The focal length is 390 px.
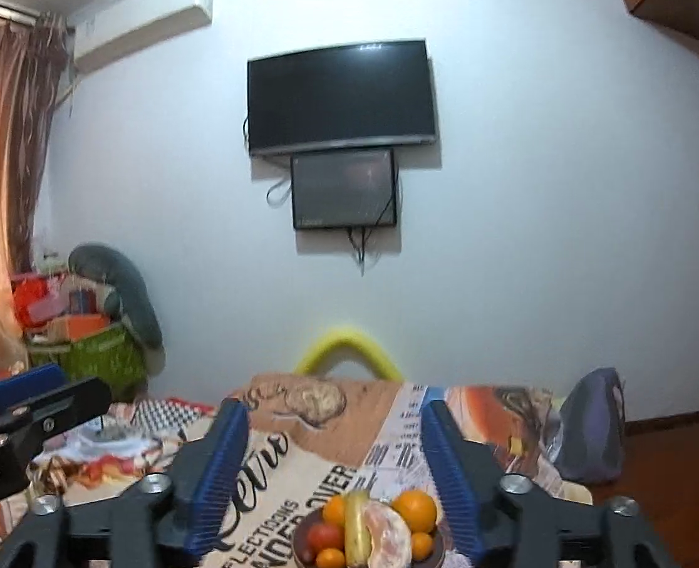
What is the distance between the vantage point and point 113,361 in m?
1.48

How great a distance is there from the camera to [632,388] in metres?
1.41

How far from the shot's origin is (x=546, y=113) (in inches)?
52.01

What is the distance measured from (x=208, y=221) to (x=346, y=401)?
1.14 meters

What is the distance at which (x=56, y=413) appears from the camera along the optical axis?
117mm

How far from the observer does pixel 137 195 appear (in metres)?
1.64

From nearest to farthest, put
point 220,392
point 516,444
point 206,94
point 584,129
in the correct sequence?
point 516,444
point 584,129
point 206,94
point 220,392

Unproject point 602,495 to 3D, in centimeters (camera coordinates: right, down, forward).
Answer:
(101.7, 80.4, 111.8)

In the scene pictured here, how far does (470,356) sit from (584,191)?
0.84 m

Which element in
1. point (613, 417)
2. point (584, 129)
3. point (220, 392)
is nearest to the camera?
point (613, 417)

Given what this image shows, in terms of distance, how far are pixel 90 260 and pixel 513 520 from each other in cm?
194.5

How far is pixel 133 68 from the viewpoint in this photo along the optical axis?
1.56 metres

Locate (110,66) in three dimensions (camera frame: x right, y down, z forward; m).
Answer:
(-1.274, -1.229, 1.573)

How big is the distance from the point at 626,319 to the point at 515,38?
1.28 m

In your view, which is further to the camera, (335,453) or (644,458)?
(644,458)

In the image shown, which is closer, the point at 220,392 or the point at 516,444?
the point at 516,444

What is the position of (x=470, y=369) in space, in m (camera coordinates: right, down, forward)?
(0.500, 0.344, 1.519)

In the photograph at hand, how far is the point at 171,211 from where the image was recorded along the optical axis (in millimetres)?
1621

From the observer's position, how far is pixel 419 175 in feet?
4.74

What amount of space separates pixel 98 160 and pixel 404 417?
193.4 centimetres

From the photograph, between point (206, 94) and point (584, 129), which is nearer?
point (584, 129)

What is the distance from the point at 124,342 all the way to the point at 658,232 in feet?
8.14

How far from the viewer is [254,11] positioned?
1.43 metres
